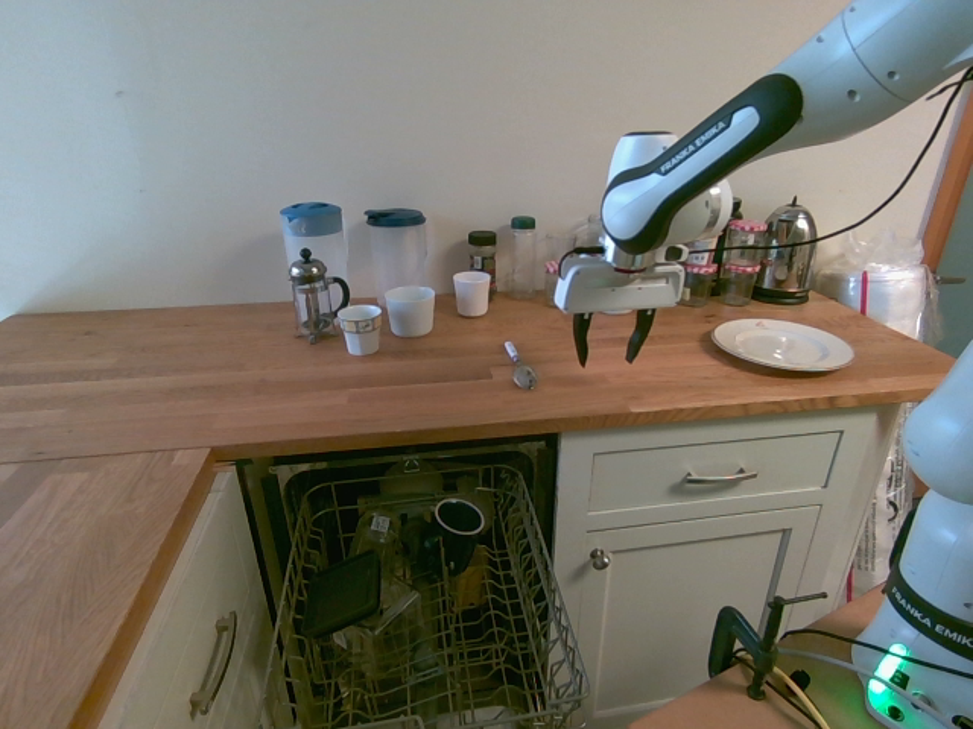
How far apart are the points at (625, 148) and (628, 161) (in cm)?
1.9
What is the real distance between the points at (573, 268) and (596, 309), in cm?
7.6
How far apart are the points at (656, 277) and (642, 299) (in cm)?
3.9
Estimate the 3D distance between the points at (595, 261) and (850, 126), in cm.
36.0
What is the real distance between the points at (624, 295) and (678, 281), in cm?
8.9
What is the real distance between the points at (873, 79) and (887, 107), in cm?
3.4
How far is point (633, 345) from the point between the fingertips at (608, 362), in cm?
4.7
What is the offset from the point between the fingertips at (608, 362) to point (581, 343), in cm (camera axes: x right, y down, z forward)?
-4.9, -2.8, -3.6
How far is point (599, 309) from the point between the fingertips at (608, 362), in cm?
11.2
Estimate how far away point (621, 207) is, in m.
0.710
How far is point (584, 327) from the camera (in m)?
0.915
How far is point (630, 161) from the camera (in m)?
0.797
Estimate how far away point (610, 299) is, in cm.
89.7
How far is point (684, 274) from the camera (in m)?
0.908
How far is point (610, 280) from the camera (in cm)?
88.4
